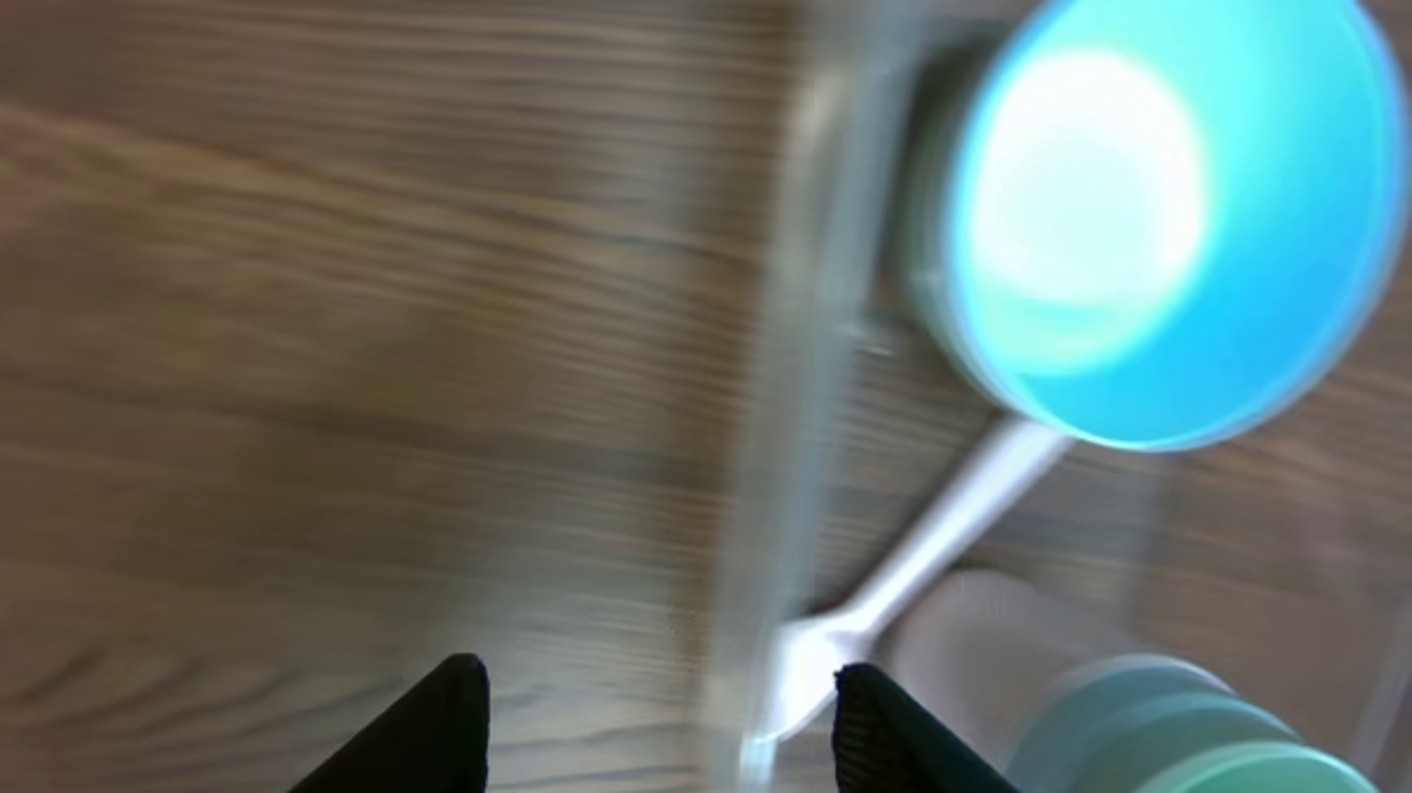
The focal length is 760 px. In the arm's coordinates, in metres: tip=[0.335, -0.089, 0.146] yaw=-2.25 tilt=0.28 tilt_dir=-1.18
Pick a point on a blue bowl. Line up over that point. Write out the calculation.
Blue bowl: pixel (1165, 236)
Going straight down, the gripper lands at: (601, 425)
Gap right in the image: about 0.173 m
Gap up in the image: about 0.061 m
Image right, in the arm's axes = (cos(yaw), sin(yaw)) = (cos(-2.25), sin(-2.25)) = (-0.628, -0.778)
Image up, in the arm's axes = (-sin(yaw), cos(yaw)) = (0.778, -0.628)
Move = gap right * image right + gap up * image up = 0.173 * (-0.628, -0.778) + 0.061 * (0.778, -0.628) = (-0.061, -0.173) m
New position = tip + move = (0.335, -0.089) + (-0.061, -0.173) = (0.274, -0.262) m
Length of the move = sqrt((-0.061)^2 + (-0.173)^2) = 0.183 m
Lined up before moving (within 0.02 m)? 0.183 >= 0.02, so no
